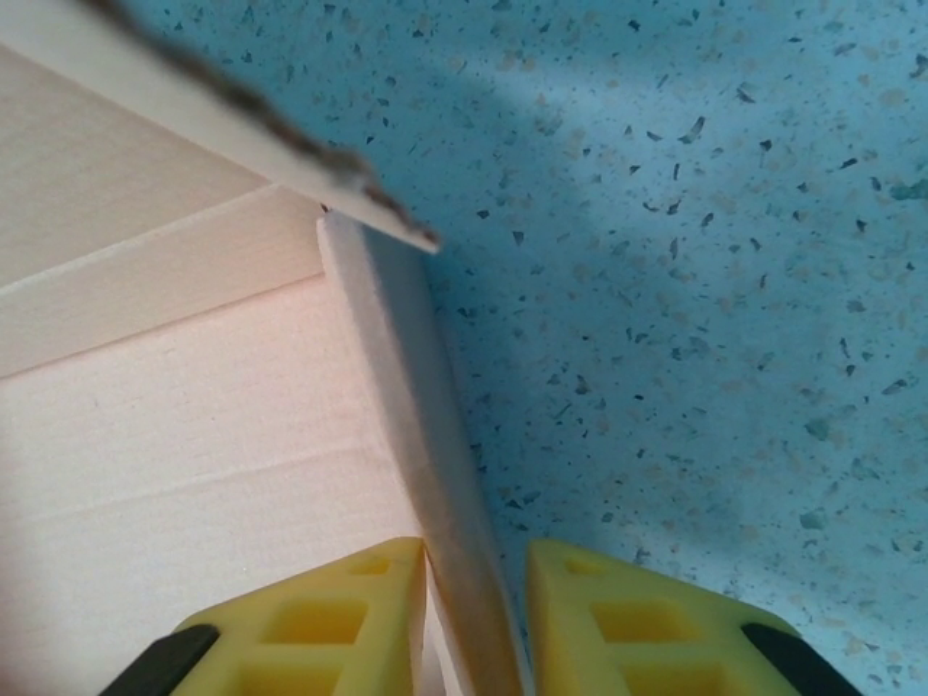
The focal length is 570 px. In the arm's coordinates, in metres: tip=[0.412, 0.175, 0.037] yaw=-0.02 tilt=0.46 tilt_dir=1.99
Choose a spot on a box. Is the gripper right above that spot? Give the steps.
Box: at (229, 416)
Where the gripper would land: (474, 564)
Error right in the image ≈ -0.057 m
Error up in the image ≈ 0.020 m
Image right, in the arm's axes = (cos(yaw), sin(yaw)) = (cos(-0.02), sin(-0.02)) = (1.000, -0.020)
Image up, in the arm's axes = (-sin(yaw), cos(yaw)) = (0.020, 1.000)
Move = error right × image right + error up × image up = -0.057 × (1.000, -0.020) + 0.020 × (0.020, 1.000) = (-0.057, 0.021) m
Target = tip + move = (0.412, 0.175) + (-0.057, 0.021) = (0.355, 0.196) m
Distance to move = √((-0.057)² + 0.021²) = 0.061 m
Lined up (within 0.02 m)? 0.061 ≥ 0.02, so no
